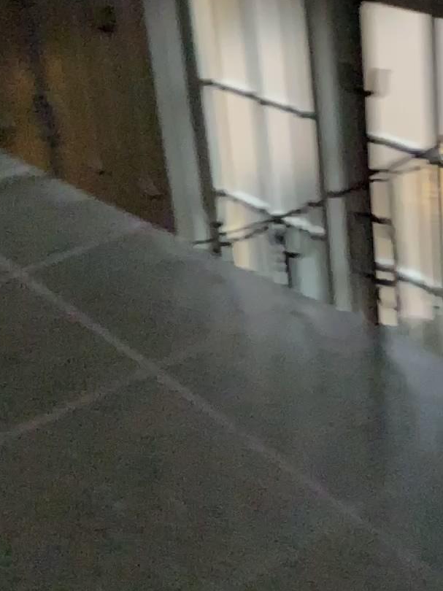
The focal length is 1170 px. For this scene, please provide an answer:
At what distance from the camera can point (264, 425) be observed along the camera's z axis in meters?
2.37

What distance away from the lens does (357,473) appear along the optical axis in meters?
2.19

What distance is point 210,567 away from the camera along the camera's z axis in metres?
2.02

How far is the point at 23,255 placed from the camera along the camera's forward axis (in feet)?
10.4

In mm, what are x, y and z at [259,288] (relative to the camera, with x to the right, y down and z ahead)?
(93, -19, 2871)

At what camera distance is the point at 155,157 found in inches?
122

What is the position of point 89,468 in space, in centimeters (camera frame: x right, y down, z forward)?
(-25, 33, 230)

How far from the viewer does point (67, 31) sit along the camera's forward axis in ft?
10.9

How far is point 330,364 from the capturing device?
99.8 inches

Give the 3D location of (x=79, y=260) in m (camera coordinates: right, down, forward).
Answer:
(-0.38, -0.09, 3.11)

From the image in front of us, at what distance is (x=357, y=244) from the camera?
258 cm

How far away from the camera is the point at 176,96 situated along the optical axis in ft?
9.43
